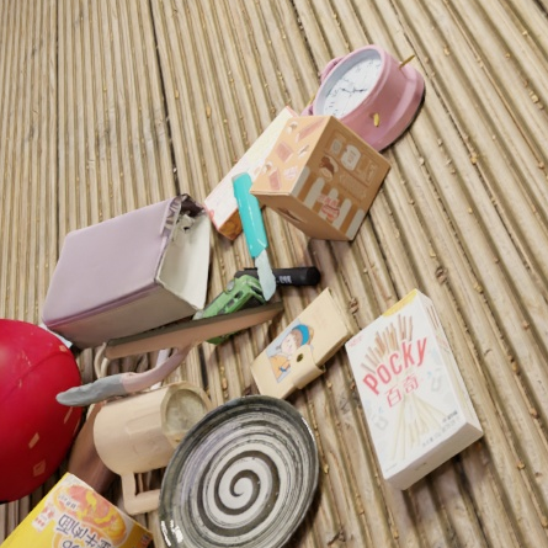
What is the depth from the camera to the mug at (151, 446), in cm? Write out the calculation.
Edges: (194, 386), (126, 512)
Real span across the view ~ 14.6 cm
Span in the image = sqrt((194 - 126)**2 + (512 - 386)**2) = 143 px
Focal length ~ 1130 px
Distance = focal length * real span / span in the image = 1130 * 14.6 / 143 = 115.4 cm
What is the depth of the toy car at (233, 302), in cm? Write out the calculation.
Edges: (206, 342), (261, 287)
Real span across the view ~ 8.2 cm
Span in the image = sqrt((261 - 206)**2 + (342 - 287)**2) = 78 px
Distance = focal length * real span / span in the image = 1130 * 8.2 / 78 = 118.8 cm
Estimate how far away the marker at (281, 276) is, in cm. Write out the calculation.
Edges: (236, 274), (321, 272)
Real span across the view ~ 9.0 cm
Span in the image = sqrt((321 - 236)**2 + (274 - 272)**2) = 85 px
Distance = focal length * real span / span in the image = 1130 * 9.0 / 85 = 119.6 cm
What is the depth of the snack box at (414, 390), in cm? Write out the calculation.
Edges: (378, 316), (437, 468)
Real span across the view ~ 13.4 cm
Span in the image = sqrt((437 - 378)**2 + (468 - 316)**2) = 163 px
Distance = focal length * real span / span in the image = 1130 * 13.4 / 163 = 92.9 cm
